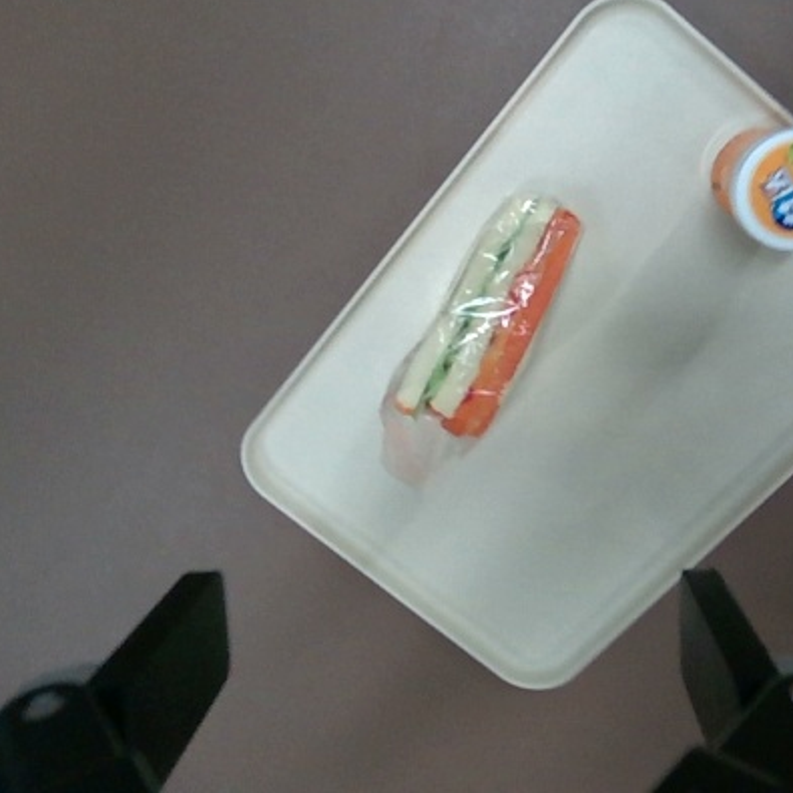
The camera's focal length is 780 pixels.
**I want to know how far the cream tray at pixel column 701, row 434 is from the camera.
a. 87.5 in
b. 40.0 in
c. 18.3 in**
c

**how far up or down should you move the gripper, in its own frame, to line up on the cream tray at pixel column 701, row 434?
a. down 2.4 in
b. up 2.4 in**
a

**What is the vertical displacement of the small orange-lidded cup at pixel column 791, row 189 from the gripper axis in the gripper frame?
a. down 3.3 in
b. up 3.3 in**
b

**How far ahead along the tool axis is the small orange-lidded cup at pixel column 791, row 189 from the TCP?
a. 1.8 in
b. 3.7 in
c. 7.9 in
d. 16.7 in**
c

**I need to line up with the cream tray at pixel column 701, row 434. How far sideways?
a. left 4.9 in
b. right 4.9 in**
b

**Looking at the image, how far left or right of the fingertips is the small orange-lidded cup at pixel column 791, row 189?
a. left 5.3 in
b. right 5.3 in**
b

